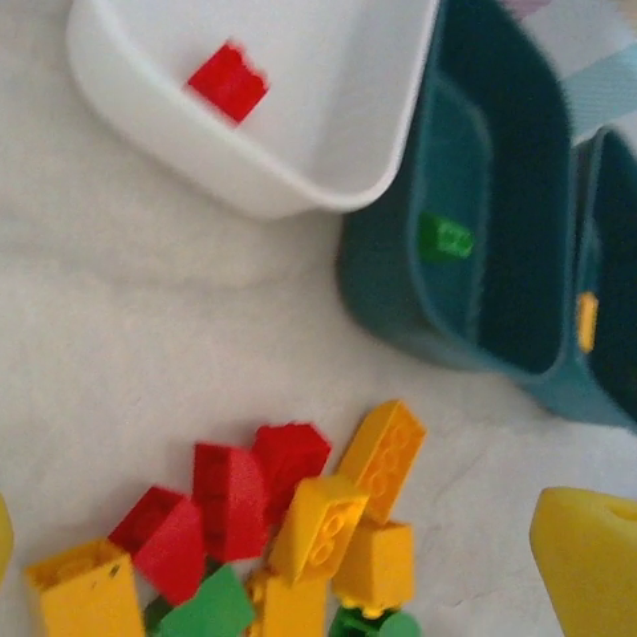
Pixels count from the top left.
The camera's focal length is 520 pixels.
Would a straight-line move of 30 centimeters from the gripper's fingertips be too short to reach the red lego at (224, 80)?
A. Yes B. No
=> B
In the wrist camera image, does the yellow brick at (377, 461) need to be moved right or left to be at the red lego at (224, 80)?
A. right B. left
=> B
The yellow brick at (377, 461) is the target. Which way does the red block at (159, 531) have to move in the image to reach it, right or left?
A. left B. right
=> B
To get the red lego at (224, 80) onto the yellow brick at (377, 461), is the required image direction down or up?
A. up B. down
=> B
Say whether the red block at (159, 531) appears up or down from the red lego at (224, 80) in the image.
A. up B. down
=> B
